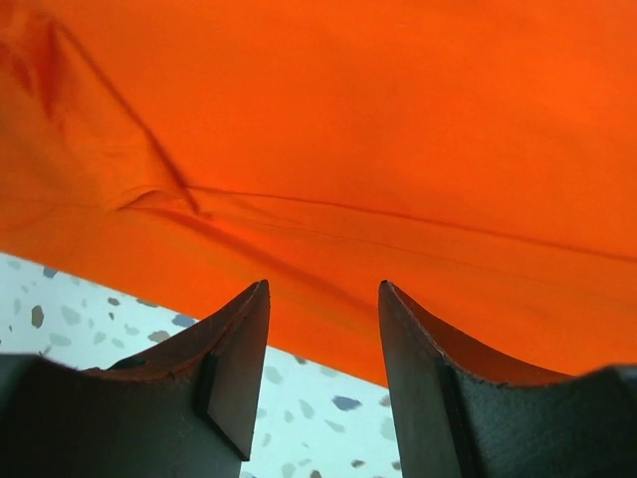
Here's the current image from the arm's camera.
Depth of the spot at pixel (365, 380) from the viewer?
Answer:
27.4cm
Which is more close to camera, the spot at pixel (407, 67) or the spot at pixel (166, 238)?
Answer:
The spot at pixel (407, 67)
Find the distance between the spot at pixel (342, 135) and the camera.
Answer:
24.6cm
